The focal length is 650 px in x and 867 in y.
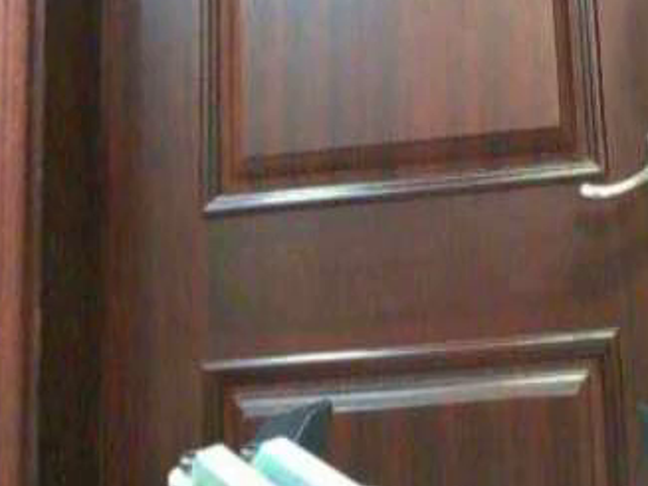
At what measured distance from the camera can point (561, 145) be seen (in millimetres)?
645

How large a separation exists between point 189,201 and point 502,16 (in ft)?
1.24

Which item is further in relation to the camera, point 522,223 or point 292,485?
point 522,223

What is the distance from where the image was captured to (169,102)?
768 mm

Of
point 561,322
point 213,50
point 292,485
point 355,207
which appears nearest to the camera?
point 292,485

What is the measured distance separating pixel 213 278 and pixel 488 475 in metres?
0.34

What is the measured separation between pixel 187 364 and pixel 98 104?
0.24 metres

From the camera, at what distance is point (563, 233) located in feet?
2.09

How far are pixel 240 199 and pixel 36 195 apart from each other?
7.51 inches

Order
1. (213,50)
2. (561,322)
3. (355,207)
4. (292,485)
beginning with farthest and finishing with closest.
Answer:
1. (213,50)
2. (355,207)
3. (561,322)
4. (292,485)

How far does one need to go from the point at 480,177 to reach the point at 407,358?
0.16 meters

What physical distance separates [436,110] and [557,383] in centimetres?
25.3

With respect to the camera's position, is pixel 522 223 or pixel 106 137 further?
pixel 106 137

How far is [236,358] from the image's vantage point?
28.48 inches

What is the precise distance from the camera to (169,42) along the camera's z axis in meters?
0.77

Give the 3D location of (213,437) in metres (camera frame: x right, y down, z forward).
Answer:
(-0.111, 0.153, 0.720)

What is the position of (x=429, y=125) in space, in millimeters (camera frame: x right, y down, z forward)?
(115, -96, 686)

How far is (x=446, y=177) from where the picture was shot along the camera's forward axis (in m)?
0.68

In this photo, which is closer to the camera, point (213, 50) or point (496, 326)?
point (496, 326)

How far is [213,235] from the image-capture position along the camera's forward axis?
0.74 m

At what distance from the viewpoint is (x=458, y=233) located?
668 mm

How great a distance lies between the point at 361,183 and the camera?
70.1 centimetres

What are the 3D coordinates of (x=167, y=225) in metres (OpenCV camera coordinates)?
(-0.166, -0.016, 0.756)
